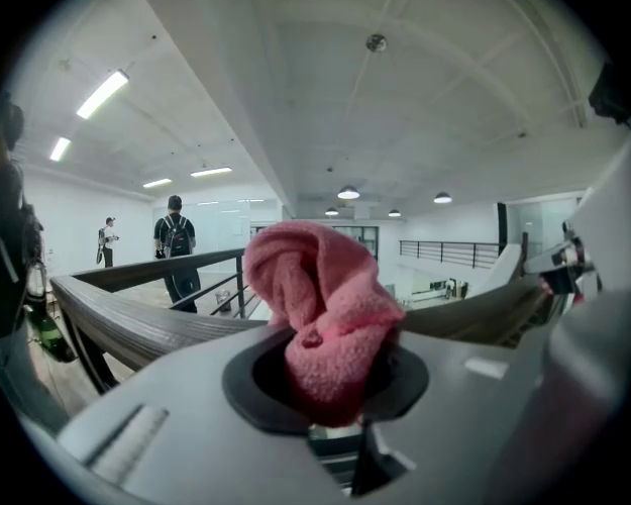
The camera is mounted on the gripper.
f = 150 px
> How much distance separates the camera from the point at 379,143? Give it in m. No need to be exact. Just the number.
3.3
> How much more depth does the point at 442,272 have than the point at 404,163? Give it in m. No need to be exact. Just the number.
0.9
> i need the depth for the point at 300,143
Give it in m. No need to be exact. Just the number.
3.4
